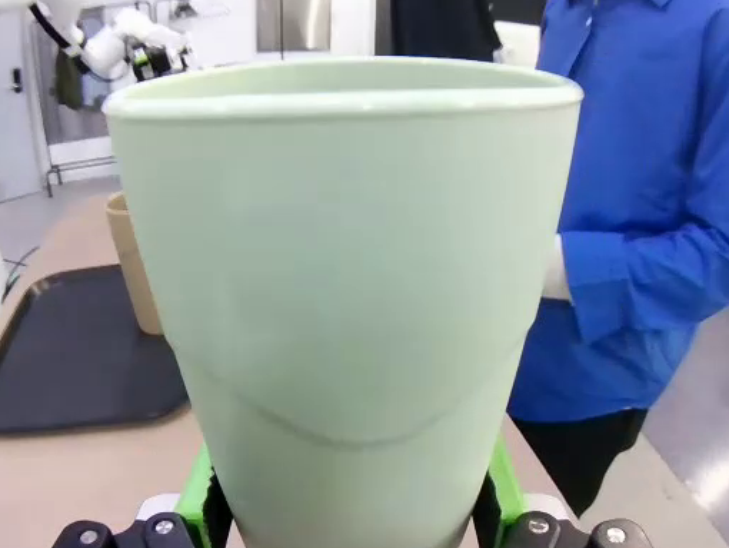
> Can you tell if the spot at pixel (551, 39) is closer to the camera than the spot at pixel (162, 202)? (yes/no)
no
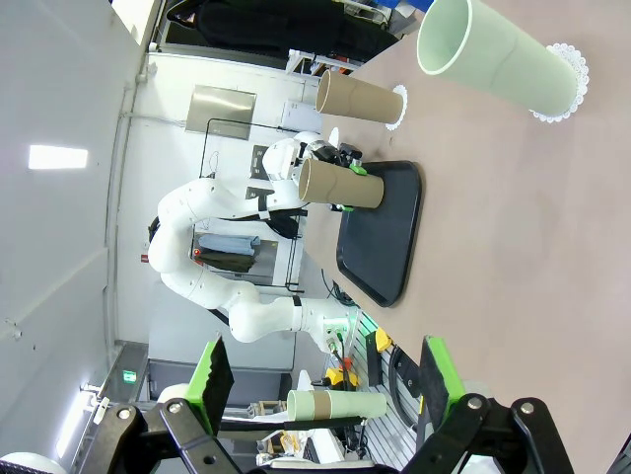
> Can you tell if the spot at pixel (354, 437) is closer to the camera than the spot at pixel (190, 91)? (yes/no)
yes
